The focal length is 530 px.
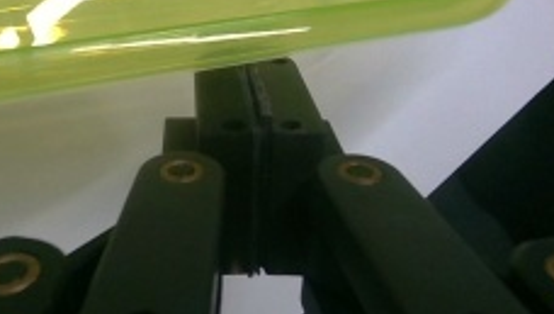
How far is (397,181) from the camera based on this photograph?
0.079 metres

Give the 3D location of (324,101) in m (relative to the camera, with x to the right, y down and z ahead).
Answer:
(0.013, -0.016, 0.152)

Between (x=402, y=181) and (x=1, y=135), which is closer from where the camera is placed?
(x=402, y=181)

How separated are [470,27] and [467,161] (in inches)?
1.72

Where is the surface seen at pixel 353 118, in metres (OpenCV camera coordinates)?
(0.021, -0.011, 0.156)

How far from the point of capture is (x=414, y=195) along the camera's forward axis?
0.076m

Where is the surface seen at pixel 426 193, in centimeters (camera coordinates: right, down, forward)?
(4.3, 1.0, 16.4)

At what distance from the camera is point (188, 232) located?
0.065 meters

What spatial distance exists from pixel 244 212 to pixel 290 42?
67mm

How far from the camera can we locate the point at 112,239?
6.3cm

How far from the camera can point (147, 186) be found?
0.073 meters

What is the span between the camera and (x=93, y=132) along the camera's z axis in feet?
0.404

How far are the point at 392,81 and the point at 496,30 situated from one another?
0.048m

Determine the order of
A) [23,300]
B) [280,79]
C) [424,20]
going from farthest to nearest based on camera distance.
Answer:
[424,20]
[280,79]
[23,300]

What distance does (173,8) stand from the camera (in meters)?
0.135

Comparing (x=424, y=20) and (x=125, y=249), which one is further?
(x=424, y=20)

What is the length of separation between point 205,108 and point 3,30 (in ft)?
0.183

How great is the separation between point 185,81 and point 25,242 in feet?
0.239

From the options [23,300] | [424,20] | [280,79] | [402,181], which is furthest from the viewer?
[424,20]

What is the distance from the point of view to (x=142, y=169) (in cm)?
7.8

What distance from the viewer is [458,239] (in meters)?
0.068

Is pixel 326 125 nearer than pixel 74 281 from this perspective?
No

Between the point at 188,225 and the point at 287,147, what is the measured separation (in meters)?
0.025
